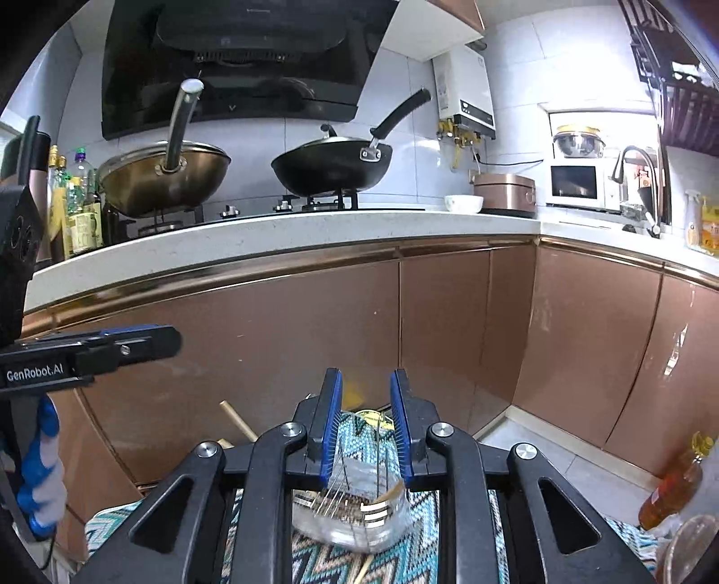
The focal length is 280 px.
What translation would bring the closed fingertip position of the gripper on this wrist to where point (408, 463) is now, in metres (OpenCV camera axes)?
(0.012, 0.009, -0.058)

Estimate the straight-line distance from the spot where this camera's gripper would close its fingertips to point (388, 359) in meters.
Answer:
0.389

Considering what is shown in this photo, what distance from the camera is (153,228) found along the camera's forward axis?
1.464 feet

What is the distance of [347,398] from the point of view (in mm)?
479

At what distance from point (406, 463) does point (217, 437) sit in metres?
0.412

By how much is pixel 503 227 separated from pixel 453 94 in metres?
0.881

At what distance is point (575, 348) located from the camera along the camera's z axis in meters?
0.704

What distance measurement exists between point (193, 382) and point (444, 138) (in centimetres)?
140.3

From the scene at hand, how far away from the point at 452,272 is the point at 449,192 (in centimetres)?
89.2

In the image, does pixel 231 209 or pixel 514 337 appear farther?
pixel 514 337

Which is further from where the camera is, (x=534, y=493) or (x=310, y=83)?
(x=310, y=83)

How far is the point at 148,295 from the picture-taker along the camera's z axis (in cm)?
26.6

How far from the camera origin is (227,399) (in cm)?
35.7

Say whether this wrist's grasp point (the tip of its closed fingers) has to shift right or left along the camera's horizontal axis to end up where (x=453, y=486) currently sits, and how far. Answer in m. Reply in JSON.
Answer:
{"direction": "right", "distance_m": 0.021}

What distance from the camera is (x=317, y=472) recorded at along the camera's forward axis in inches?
2.61

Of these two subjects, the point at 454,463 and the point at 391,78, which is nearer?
the point at 454,463

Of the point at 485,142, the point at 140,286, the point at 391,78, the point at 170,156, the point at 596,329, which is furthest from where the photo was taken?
the point at 485,142

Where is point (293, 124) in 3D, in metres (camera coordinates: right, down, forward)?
(-0.251, -0.634, 0.794)

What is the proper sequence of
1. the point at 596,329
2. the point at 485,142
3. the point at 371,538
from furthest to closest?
the point at 485,142
the point at 596,329
the point at 371,538

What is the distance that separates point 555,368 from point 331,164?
36.70 inches

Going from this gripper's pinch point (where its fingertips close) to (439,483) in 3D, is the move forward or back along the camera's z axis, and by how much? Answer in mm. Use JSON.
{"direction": "back", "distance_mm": 63}

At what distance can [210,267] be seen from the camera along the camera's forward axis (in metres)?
0.305

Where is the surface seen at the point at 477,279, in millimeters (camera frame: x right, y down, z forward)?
(259, -62, 606)

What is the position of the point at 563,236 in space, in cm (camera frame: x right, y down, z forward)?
(61.4, -21.6, 68.1)

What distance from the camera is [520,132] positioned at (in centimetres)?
110.8

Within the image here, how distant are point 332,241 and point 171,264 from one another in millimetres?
221

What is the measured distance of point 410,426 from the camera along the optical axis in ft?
0.269
